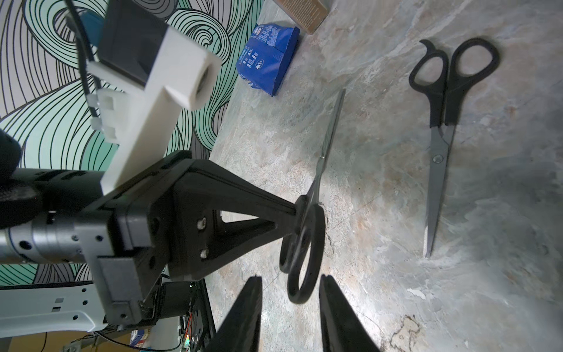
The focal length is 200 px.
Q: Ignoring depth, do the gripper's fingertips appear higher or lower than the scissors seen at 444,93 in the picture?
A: lower
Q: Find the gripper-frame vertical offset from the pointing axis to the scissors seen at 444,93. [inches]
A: up: 2.8
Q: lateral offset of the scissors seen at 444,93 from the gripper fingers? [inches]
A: right: 4.7
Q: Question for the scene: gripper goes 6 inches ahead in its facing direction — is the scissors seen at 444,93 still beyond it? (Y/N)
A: N
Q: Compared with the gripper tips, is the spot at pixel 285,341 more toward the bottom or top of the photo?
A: bottom
